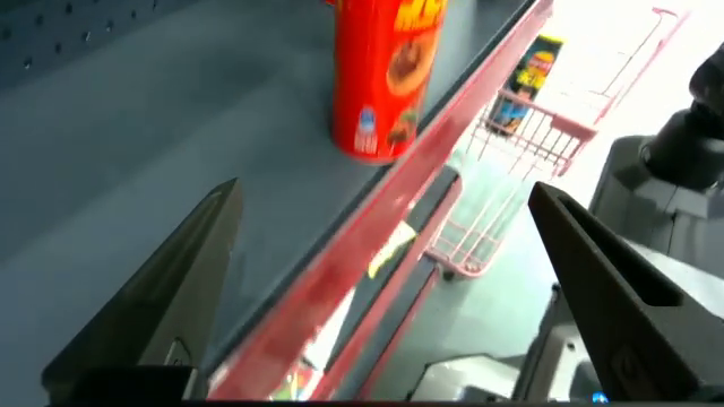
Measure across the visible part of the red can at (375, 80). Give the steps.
Real size ~ 6.2 cm
Opposite edges: (335, 79), (427, 82)
Apparent size = sqrt((427 - 335)**2 + (82 - 79)**2) = 92 px
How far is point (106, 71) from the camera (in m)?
0.318
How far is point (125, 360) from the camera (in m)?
0.065
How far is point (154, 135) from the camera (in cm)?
27.8
